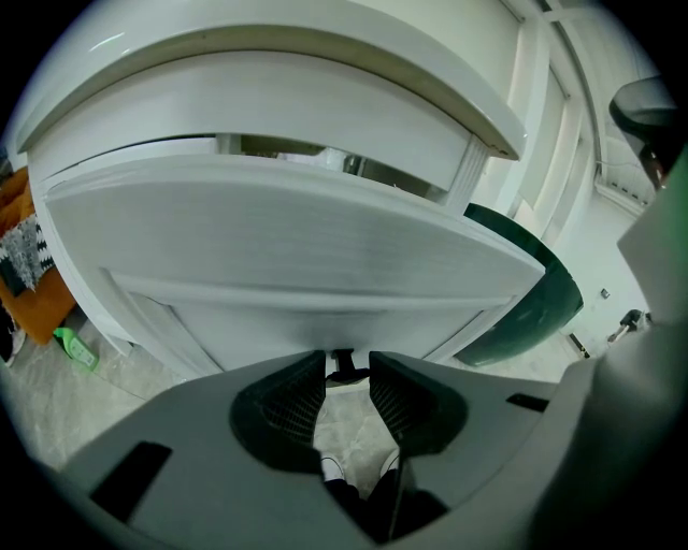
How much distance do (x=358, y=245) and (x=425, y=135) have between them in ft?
0.616

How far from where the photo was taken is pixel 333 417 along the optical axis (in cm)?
42.0

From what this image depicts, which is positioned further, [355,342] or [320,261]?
[355,342]

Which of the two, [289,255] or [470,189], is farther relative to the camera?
[470,189]

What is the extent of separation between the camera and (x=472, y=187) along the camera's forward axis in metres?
0.190

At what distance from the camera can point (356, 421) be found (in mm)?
425

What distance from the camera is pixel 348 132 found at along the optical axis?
0.135m

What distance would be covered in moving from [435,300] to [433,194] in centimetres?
19.8

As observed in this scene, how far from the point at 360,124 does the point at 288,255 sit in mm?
164

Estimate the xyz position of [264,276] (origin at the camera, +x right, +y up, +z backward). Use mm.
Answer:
(-35, -1, -66)

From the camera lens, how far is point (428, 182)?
18.4 centimetres

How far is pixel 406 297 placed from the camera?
8.5cm

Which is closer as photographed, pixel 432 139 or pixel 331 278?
pixel 331 278

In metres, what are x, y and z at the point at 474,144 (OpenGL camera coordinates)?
(0.173, 0.174, -0.148)

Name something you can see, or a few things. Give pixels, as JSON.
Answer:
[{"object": "bottle", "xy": [74, 345]}]

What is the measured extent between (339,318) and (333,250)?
0.134ft

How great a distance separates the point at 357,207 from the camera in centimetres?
5.7

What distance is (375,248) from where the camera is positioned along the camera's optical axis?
67 mm
